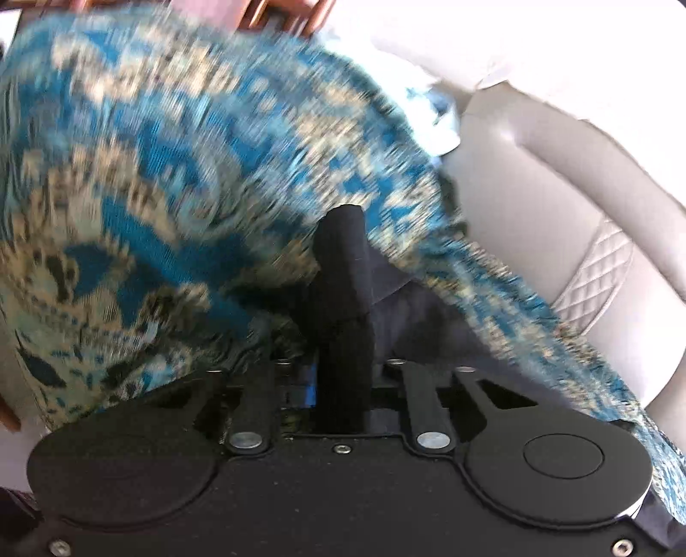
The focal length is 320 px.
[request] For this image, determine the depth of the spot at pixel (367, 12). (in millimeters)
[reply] Its depth is about 804 millimeters.
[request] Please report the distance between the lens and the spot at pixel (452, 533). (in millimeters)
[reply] Close to 36 millimeters.
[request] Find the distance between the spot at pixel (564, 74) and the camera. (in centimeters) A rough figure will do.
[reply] I'd say 44 centimeters.
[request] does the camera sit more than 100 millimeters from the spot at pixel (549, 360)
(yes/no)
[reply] yes
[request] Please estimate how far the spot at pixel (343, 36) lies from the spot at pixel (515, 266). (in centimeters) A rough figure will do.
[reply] roughly 49 centimeters
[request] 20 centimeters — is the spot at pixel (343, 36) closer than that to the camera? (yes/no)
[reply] no
